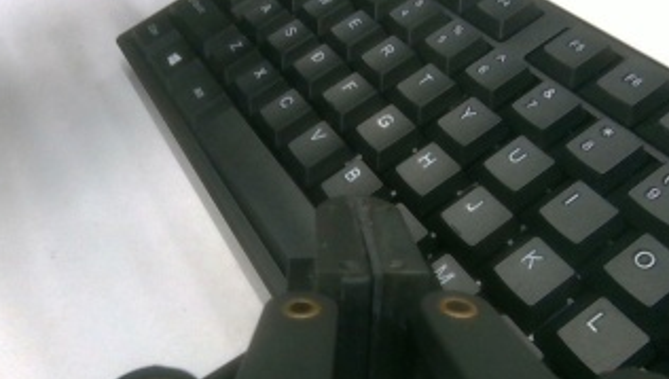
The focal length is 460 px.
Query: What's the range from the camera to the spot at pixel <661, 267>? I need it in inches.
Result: Roughly 4.1 inches
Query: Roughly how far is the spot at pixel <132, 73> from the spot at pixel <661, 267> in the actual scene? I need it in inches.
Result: Roughly 8.0 inches
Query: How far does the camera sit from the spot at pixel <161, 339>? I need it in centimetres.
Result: Roughly 13.7 centimetres
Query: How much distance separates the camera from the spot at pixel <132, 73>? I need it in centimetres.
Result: Roughly 20.3 centimetres
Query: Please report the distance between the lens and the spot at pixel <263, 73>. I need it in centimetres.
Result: Roughly 16.1 centimetres
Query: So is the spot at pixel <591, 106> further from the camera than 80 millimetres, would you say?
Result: Yes
